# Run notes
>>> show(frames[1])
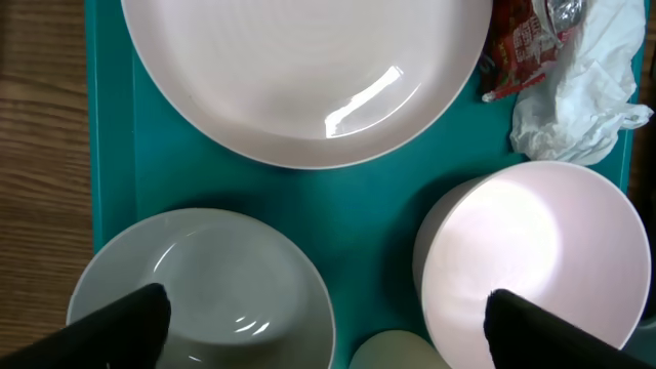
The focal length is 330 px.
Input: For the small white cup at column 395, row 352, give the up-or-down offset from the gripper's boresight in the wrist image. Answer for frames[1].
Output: 8.9 centimetres down
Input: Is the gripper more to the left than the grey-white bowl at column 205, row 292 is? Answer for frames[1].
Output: no
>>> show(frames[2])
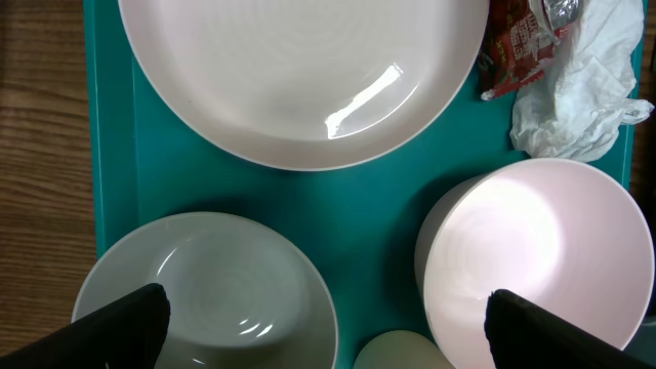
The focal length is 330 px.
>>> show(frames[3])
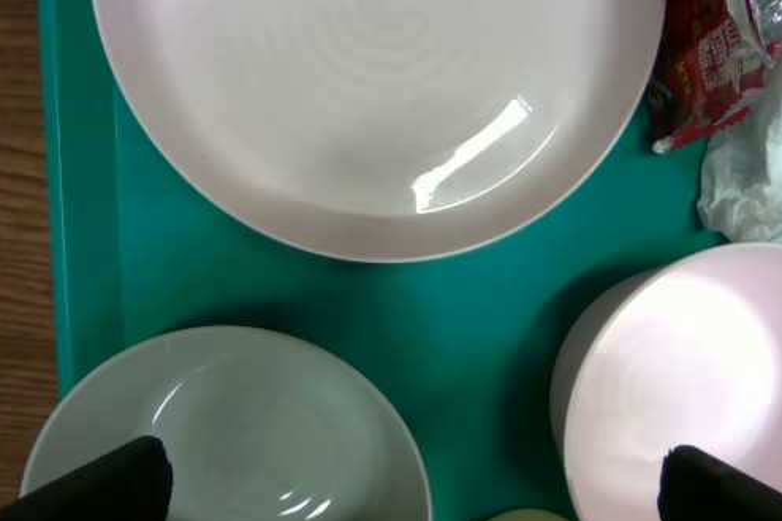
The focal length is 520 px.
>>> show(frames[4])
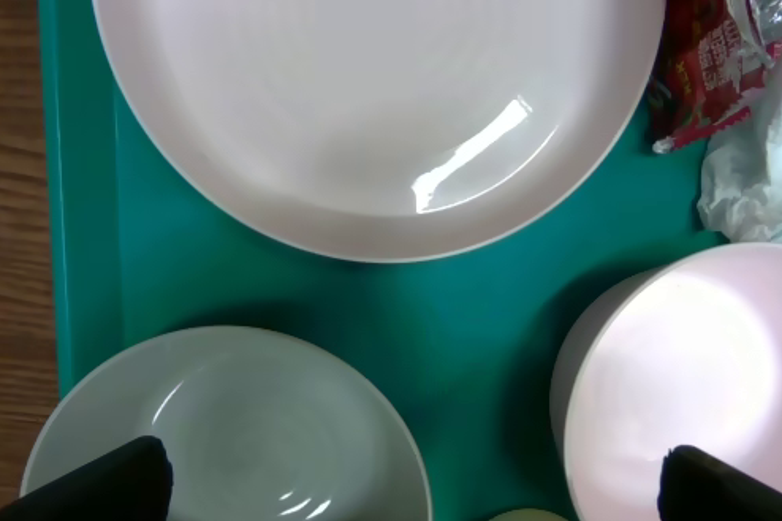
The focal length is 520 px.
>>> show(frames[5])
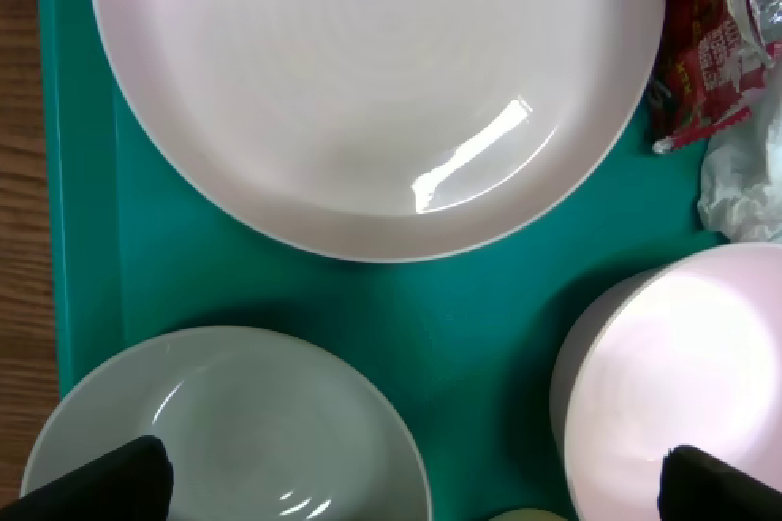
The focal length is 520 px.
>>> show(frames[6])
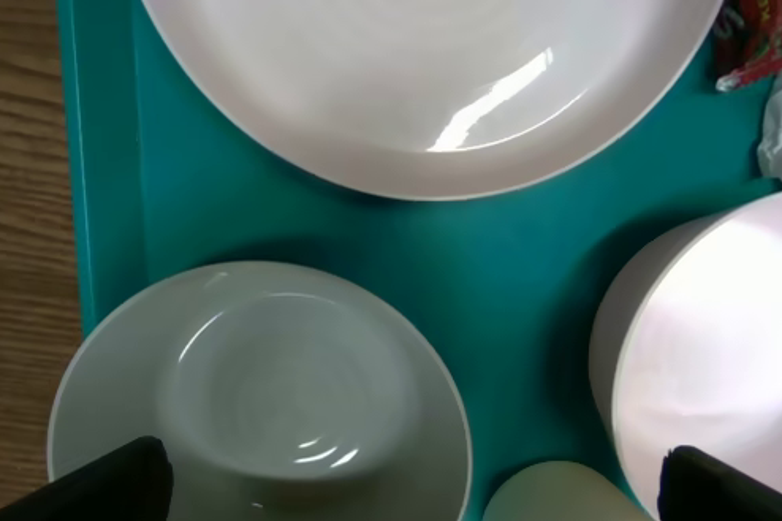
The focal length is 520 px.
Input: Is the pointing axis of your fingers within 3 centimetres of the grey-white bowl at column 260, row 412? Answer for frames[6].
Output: no
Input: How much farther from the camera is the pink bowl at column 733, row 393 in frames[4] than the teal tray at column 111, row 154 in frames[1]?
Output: 3.3 centimetres
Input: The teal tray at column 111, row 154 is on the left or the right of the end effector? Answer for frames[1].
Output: left
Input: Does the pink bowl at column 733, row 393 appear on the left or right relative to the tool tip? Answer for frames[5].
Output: right
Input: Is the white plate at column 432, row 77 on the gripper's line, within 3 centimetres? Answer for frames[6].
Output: no
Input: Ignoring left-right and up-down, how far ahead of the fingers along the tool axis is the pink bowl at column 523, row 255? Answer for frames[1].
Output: 9.6 centimetres
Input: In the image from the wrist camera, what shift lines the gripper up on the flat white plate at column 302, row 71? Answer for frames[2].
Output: 1.4 centimetres left and 4.8 centimetres up
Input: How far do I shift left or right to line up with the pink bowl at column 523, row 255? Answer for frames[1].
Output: 12.2 centimetres right
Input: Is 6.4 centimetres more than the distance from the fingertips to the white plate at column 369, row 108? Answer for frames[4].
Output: no
